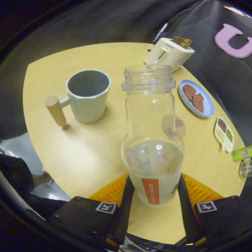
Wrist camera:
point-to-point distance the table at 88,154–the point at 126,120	13.4 centimeters
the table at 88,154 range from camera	24.3 centimeters
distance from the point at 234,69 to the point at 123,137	78.2 centimeters
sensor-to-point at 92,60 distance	38.4 centimeters
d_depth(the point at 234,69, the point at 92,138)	12.4 centimeters
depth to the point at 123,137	27.9 centimeters
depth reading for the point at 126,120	29.9 centimeters
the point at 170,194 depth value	10.5 centimeters
